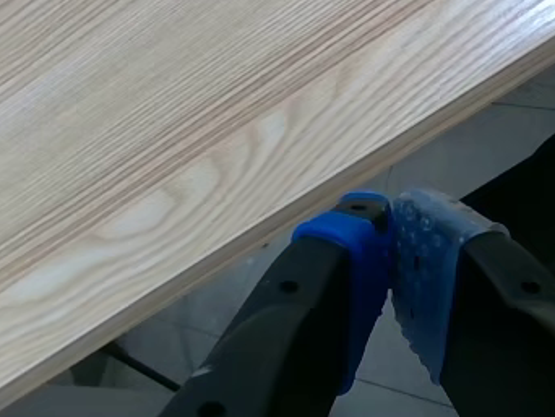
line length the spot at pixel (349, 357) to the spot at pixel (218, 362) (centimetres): 3.8
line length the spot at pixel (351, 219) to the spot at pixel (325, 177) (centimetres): 10.9
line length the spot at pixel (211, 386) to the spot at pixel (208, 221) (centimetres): 16.3
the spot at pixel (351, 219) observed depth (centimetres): 10.8
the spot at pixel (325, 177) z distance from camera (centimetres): 21.6
